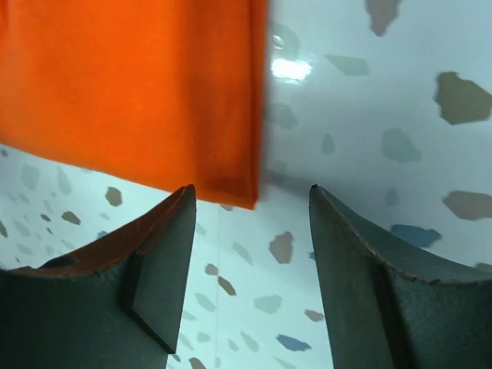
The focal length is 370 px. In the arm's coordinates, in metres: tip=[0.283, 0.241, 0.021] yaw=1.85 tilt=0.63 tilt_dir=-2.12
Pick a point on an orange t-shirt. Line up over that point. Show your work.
Orange t-shirt: at (109, 39)
Going straight down, the gripper lands at: (265, 181)
Error right in the picture ≈ -0.066 m
Error up in the picture ≈ 0.057 m
Picture right, in the arm's axes = (cos(yaw), sin(yaw)) = (cos(1.85), sin(1.85)) = (-0.276, 0.961)
Picture up, in the arm's axes = (-sin(yaw), cos(yaw)) = (-0.961, -0.276)
Move = error right × picture right + error up × picture up = -0.066 × (-0.276, 0.961) + 0.057 × (-0.961, -0.276) = (-0.037, -0.079) m
New position = tip + move = (0.283, 0.241) + (-0.037, -0.079) = (0.246, 0.162) m
Distance to move = √((-0.037)² + (-0.079)²) = 0.087 m
Lined up already (within 0.02 m)? 0.087 ≥ 0.02, so no
